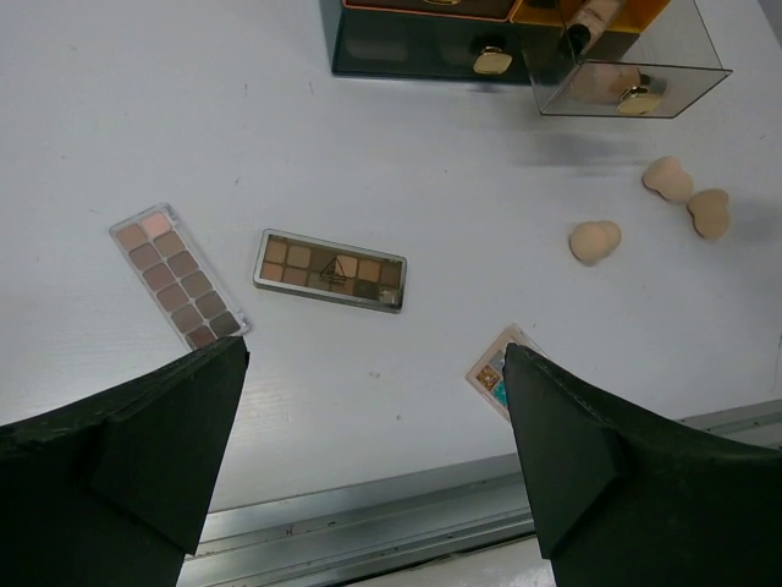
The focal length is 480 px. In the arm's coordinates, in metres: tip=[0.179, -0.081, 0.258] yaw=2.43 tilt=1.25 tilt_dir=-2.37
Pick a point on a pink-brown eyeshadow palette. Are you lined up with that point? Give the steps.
Pink-brown eyeshadow palette: pixel (153, 239)
Spot straight below the gripper: (300, 426)
Offset right in the picture ≈ -0.130 m
Offset up in the picture ≈ 0.144 m
Picture right, in the arm's axes = (cos(yaw), sin(yaw)) = (cos(2.43), sin(2.43)) = (-0.757, 0.653)
Picture up, in the arm's axes = (-sin(yaw), cos(yaw)) = (-0.653, -0.757)
Move = offset right × picture right + offset up × picture up = -0.130 × (-0.757, 0.653) + 0.144 × (-0.653, -0.757) = (0.004, -0.194) m
Target = tip + move = (0.179, -0.081) + (0.004, -0.194) = (0.183, -0.275) m
Distance to move = √(0.004² + (-0.194)²) = 0.194 m
Lined up (within 0.02 m)? 0.194 ≥ 0.02, so no
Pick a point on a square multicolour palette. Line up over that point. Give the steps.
Square multicolour palette: pixel (484, 376)
Spot straight below the gripper: (300, 426)
Offset right in the picture ≈ 0.157 m
Offset up in the picture ≈ 0.047 m
Picture right, in the arm's axes = (cos(yaw), sin(yaw)) = (cos(2.43), sin(2.43)) = (-0.757, 0.653)
Picture up, in the arm's axes = (-sin(yaw), cos(yaw)) = (-0.653, -0.757)
Move = offset right × picture right + offset up × picture up = 0.157 × (-0.757, 0.653) + 0.047 × (-0.653, -0.757) = (-0.150, 0.067) m
Target = tip + move = (0.179, -0.081) + (-0.150, 0.067) = (0.029, -0.014) m
Distance to move = √((-0.150)² + 0.067²) = 0.164 m
Lined up before the move (within 0.02 m)? 0.164 ≥ 0.02, so no
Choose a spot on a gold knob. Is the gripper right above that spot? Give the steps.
Gold knob: pixel (493, 61)
Spot straight below the gripper: (300, 426)
Offset right in the picture ≈ 0.166 m
Offset up in the picture ≈ 0.368 m
Picture right, in the arm's axes = (cos(yaw), sin(yaw)) = (cos(2.43), sin(2.43)) = (-0.757, 0.653)
Picture up, in the arm's axes = (-sin(yaw), cos(yaw)) = (-0.653, -0.757)
Move = offset right × picture right + offset up × picture up = 0.166 × (-0.757, 0.653) + 0.368 × (-0.653, -0.757) = (-0.366, -0.170) m
Target = tip + move = (0.179, -0.081) + (-0.366, -0.170) = (-0.187, -0.251) m
Distance to move = √((-0.366)² + (-0.170)²) = 0.404 m
Lined up (within 0.02 m)? 0.404 ≥ 0.02, so no
